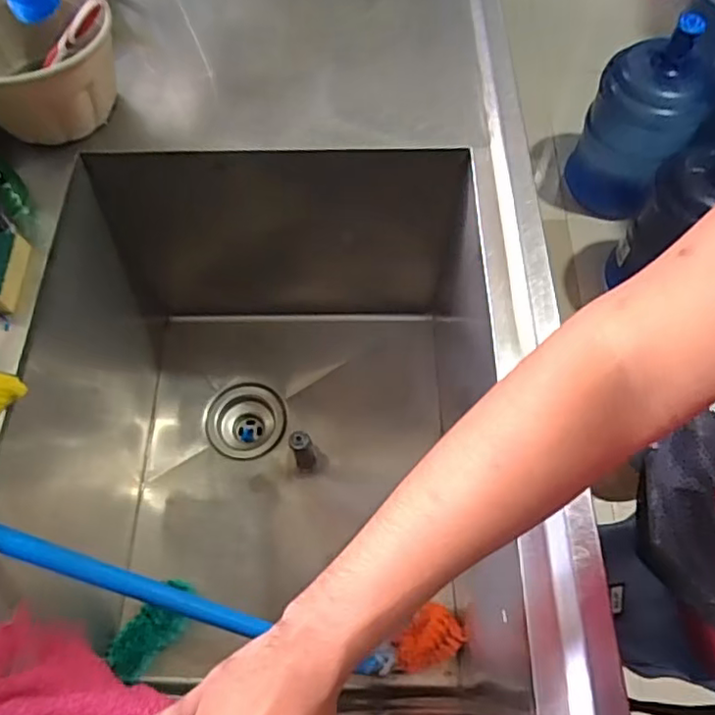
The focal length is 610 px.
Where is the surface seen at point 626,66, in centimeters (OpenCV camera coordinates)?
(59.3, -64.5, 136.8)

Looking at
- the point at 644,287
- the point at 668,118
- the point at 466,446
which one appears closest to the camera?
the point at 644,287

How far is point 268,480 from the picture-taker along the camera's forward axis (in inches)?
33.35

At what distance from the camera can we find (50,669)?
0.45m

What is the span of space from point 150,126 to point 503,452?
588 millimetres

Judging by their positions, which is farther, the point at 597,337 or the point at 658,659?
the point at 658,659

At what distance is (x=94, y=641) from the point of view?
728mm

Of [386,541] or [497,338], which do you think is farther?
[497,338]

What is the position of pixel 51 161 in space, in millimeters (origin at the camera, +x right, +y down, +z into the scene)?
(-331, -212, 645)

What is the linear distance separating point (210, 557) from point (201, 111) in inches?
21.62

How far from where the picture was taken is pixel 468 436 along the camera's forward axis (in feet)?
1.02

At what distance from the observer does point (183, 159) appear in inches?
25.87

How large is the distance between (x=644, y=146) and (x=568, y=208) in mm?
298

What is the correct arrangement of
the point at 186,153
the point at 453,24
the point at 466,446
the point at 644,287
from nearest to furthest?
the point at 644,287 → the point at 466,446 → the point at 186,153 → the point at 453,24

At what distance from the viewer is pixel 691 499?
0.46m

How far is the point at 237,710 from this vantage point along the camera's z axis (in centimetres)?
35.7

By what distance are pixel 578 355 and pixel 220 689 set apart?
289mm

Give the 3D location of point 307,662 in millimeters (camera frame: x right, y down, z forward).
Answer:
(-28, 167, 338)

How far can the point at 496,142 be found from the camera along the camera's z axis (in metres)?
0.65

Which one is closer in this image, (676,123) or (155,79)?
(155,79)

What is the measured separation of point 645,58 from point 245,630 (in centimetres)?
140.2

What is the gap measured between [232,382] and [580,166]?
1.03 m

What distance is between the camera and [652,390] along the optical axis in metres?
0.28
